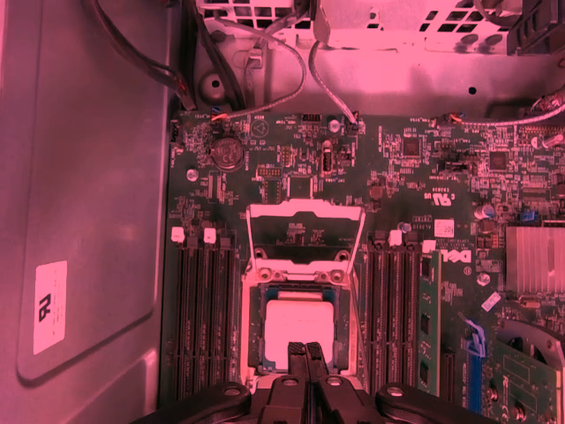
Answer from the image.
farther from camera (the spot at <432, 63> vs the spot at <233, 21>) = the spot at <432, 63>
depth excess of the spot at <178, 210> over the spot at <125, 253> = 2 inches
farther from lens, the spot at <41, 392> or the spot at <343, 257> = the spot at <343, 257>
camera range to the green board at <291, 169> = 9 inches
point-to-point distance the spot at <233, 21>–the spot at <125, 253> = 6 inches
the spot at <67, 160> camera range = 5 inches
